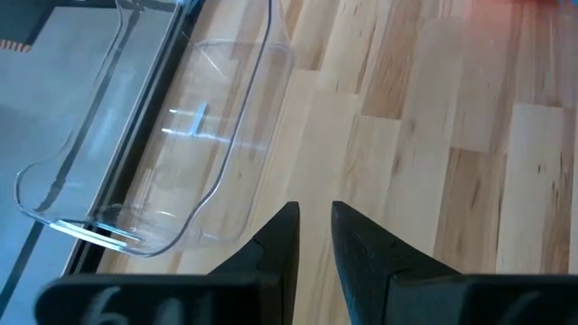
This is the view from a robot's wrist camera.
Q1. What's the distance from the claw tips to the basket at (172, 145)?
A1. About 27.2 centimetres.

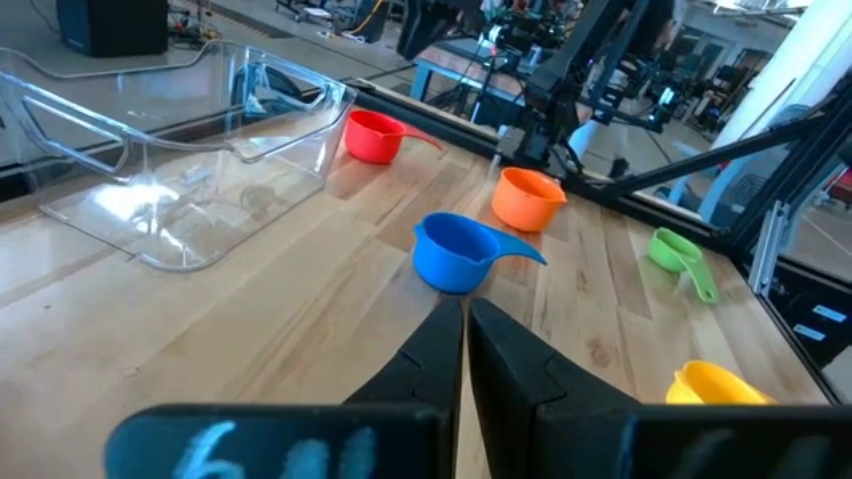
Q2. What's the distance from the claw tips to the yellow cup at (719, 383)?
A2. About 34.3 centimetres.

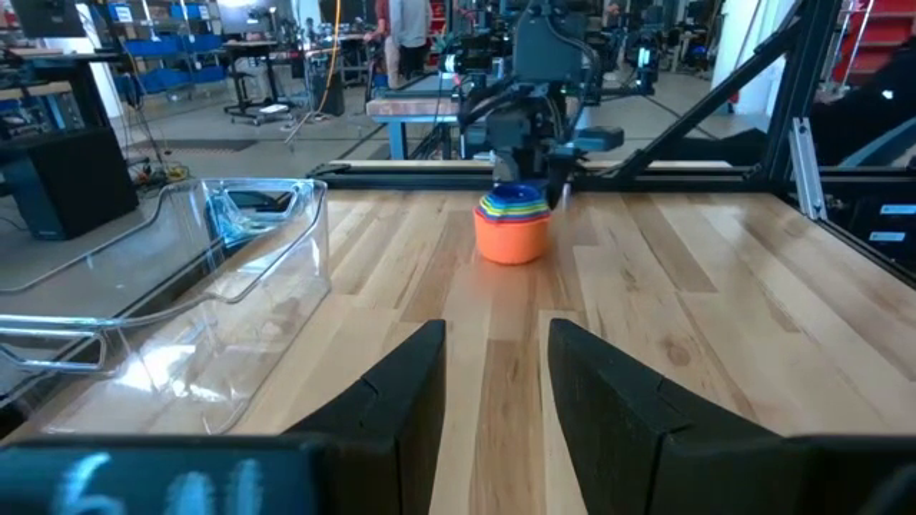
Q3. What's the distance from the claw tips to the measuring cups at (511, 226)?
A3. About 39.8 centimetres.

